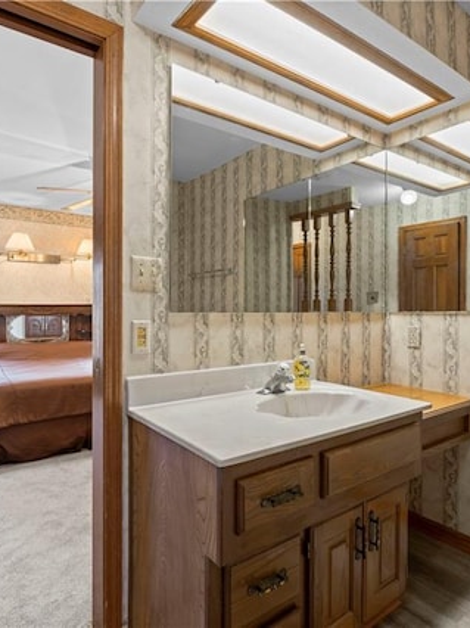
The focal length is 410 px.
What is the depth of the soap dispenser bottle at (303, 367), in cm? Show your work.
Opposite edges: (301, 343), (301, 390)
Physical size ≈ 19.8 cm
Size in pixels = 390 − 343 = 47 px
Distance from the camera = focal length × physical size / size in pixels = 410 × 19.8 / 47 = 172.7 cm
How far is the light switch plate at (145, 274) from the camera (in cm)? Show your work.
Opposite edges: (145, 256), (145, 293)
Physical size ≈ 13.0 cm
Size in pixels = 293 − 256 = 37 px
Distance from the camera = focal length × physical size / size in pixels = 410 × 13.0 / 37 = 144.1 cm
